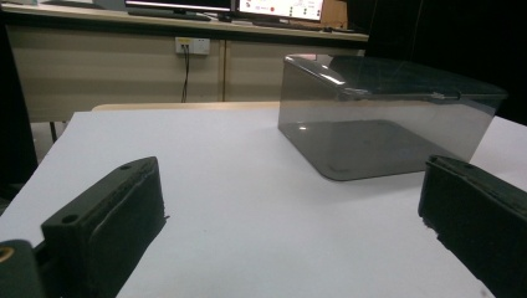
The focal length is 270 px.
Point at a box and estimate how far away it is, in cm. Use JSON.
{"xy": [378, 113], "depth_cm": 25.8}
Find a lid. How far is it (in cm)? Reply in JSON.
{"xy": [368, 77], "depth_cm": 28.9}
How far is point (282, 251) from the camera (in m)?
0.201
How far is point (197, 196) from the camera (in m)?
0.248
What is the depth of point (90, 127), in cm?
35.2
